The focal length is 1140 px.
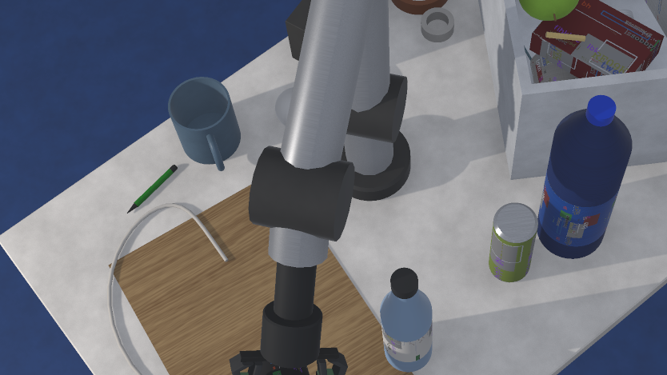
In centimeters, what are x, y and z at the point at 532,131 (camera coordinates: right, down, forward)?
(24.7, -7.0, 141.6)

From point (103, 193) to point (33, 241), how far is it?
0.11 metres

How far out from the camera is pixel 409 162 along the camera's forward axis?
1518 millimetres

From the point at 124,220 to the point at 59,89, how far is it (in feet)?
4.24

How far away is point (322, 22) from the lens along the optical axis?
1140mm

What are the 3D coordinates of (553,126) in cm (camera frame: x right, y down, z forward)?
(27.3, -7.5, 141.0)

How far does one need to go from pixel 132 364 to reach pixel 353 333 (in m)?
0.28

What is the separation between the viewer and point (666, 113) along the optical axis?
1405 millimetres

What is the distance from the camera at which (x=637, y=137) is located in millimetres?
1454

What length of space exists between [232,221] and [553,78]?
0.47 meters

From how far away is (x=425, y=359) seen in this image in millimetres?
1401

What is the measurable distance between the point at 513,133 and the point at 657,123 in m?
0.18

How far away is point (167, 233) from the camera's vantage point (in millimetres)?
1532

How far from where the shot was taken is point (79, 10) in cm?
285.3

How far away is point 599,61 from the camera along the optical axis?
147.7 centimetres

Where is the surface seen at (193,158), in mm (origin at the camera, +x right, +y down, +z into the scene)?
(-194, -40, 1576)

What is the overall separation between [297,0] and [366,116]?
150.2cm

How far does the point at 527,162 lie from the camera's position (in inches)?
58.65
